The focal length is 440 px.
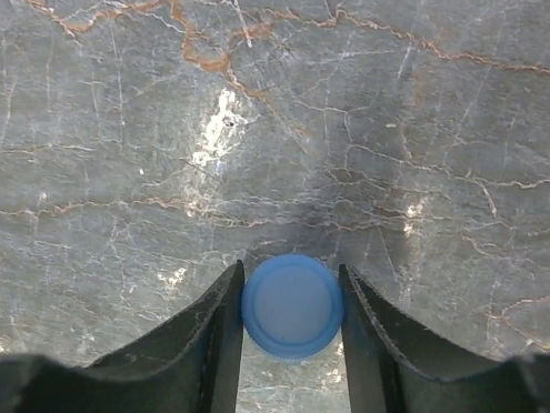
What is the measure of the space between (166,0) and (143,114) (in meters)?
0.037

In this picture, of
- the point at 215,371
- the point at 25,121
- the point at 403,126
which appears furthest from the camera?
the point at 25,121

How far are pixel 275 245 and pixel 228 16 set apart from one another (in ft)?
0.253

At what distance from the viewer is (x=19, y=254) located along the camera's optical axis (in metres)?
0.169

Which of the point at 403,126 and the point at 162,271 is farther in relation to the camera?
the point at 162,271

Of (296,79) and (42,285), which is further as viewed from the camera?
(42,285)

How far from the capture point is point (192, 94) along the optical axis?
14.7 centimetres

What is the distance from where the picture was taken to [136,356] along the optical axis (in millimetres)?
77

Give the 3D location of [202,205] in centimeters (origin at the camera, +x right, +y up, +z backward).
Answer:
(-2.5, 0.0, -15.4)

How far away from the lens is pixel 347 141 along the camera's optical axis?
0.142m

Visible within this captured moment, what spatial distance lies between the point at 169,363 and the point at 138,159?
9.7 cm

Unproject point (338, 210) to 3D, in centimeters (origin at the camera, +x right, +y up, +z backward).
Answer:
(2.2, -0.1, -14.7)

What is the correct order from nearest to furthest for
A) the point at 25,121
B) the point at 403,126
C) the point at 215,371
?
1. the point at 215,371
2. the point at 403,126
3. the point at 25,121

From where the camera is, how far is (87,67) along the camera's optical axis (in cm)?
15.1

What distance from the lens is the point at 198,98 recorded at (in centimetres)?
14.7

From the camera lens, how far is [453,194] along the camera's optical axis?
140mm

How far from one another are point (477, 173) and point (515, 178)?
0.48 inches

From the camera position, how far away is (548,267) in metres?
0.139

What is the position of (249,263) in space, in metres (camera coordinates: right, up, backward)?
(-0.009, -0.020, -0.155)

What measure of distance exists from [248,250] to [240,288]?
0.023 m

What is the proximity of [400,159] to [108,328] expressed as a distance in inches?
4.95

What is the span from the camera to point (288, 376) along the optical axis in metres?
0.162

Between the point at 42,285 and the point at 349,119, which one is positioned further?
the point at 42,285
